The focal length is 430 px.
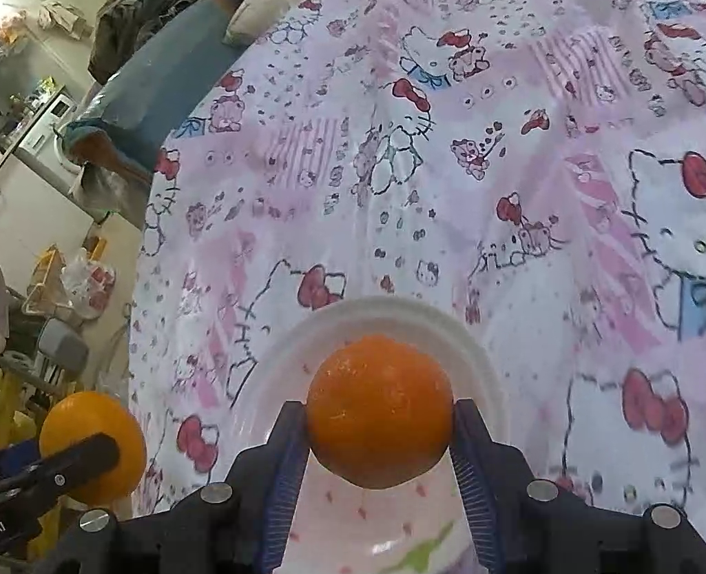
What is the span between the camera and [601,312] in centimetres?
20.6

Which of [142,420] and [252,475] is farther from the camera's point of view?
[142,420]

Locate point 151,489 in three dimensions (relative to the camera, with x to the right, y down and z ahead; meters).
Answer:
(-0.175, 0.169, 0.304)

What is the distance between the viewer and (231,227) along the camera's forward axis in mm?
418

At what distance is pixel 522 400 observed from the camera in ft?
0.730

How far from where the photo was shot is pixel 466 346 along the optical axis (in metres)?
0.240

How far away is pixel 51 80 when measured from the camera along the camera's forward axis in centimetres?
211.9

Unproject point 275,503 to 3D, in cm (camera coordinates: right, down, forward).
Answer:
(-1.6, 4.4, 7.9)

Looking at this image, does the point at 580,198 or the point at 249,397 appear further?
the point at 249,397

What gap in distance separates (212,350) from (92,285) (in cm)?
175.2

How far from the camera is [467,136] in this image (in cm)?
35.6

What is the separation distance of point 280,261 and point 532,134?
0.239 meters

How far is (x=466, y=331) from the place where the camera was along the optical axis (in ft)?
0.797

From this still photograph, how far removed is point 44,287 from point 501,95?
206.1cm

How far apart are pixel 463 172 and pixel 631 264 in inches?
6.37

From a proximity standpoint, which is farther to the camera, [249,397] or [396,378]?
[249,397]

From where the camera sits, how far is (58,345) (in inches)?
61.20
